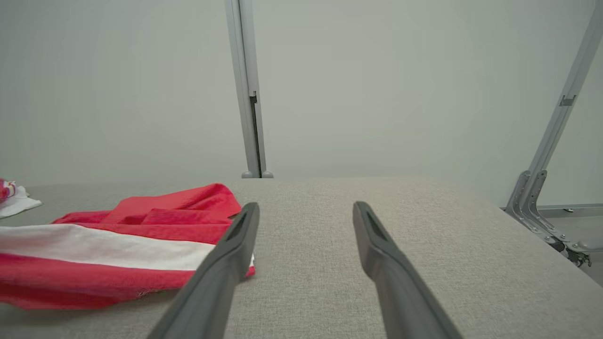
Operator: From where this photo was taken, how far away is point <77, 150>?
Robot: I'd estimate 79.5 cm.
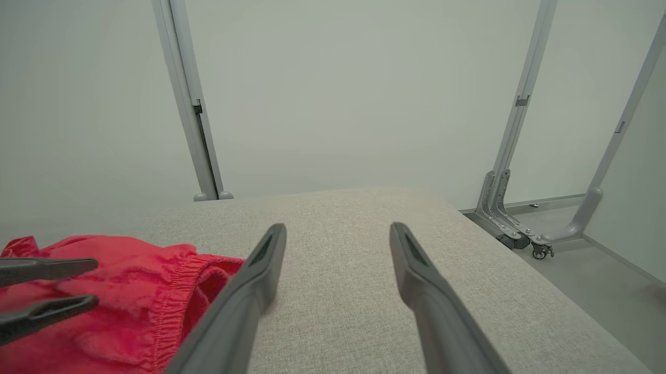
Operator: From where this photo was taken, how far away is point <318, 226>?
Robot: I'd estimate 36.9 cm.
